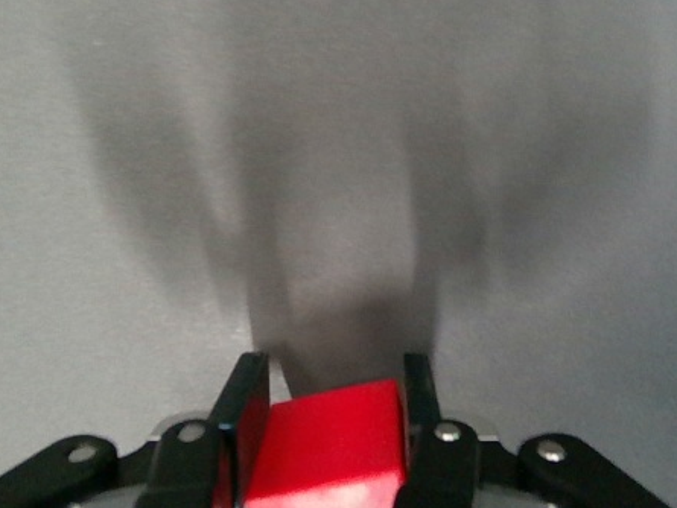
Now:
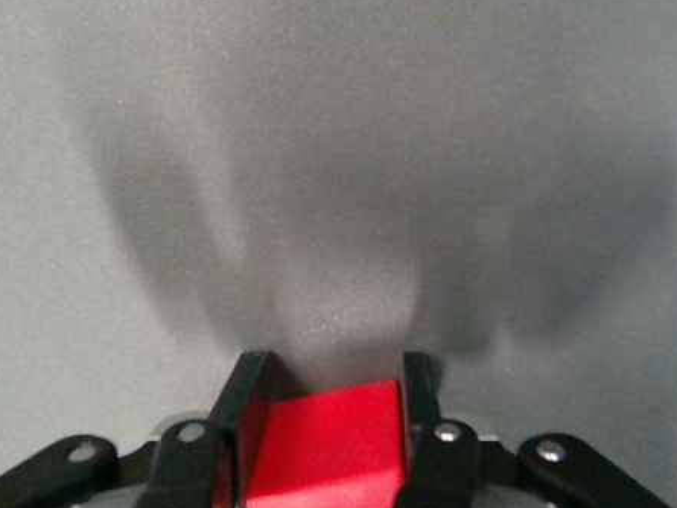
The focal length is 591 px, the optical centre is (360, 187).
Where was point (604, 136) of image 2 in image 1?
[596, 379]
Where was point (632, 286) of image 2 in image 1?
hidden
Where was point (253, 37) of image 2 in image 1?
[324, 292]
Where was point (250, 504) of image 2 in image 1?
moved
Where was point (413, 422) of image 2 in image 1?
on the gripper
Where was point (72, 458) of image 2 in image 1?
on the gripper
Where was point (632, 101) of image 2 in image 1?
[620, 356]
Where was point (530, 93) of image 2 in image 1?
[543, 347]
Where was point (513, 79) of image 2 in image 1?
[531, 336]
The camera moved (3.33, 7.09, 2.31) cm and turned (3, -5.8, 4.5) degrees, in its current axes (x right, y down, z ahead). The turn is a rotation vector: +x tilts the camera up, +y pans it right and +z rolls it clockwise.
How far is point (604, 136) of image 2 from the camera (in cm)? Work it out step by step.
Same point in image 1: (596, 379)
Lens distortion: small
Without the rotation = (596, 379) rotated by (-3, 5.8, -4.5) degrees = (691, 401)
Disparity in y = 401 - 136 = 265 px
Pixels from centre = 401 - 187 = 214 px
Depth = (focal length × move down - pixels from centre × move ahead) / disparity = (591 × 7.09 - 214 × 2.31) / 265 = (4190.19 - 494.34) / 265 = 3695.85 / 265 = 13.9 cm
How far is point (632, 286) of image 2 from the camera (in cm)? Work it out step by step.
Same point in image 1: hidden, so can't triangulate
Estimated depth ≈ 14.6 cm
